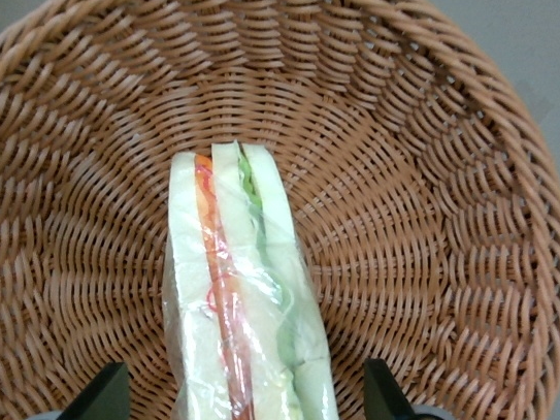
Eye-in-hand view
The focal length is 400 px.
1. The point at (532,141) vs the point at (219,395), which is nearer the lens? Answer in a sentence.
Weighing the point at (532,141) against the point at (219,395) for camera distance, the nearer is the point at (219,395).
2. What's the range from the camera to the point at (145,383)? Answer in a sentence.
The distance from the camera to the point at (145,383) is 21.6 centimetres.
3. Between the point at (27,283) and the point at (145,383), how far is it? Answer in a sentence.
The vector from the point at (145,383) to the point at (27,283) has a length of 8.4 centimetres.
4. Looking at this photo, what's the depth of the point at (27,283)? Answer in a sentence.
The point at (27,283) sits 21.3 centimetres from the camera.
5. Range to the point at (100,326)? Answer in a sentence.
Measured from the camera, the point at (100,326) is 21.6 centimetres away.
6. So how far is the point at (532,141) from the point at (219,395)? Answer in a sentence.
Between the point at (532,141) and the point at (219,395), the distance is 15.7 centimetres.
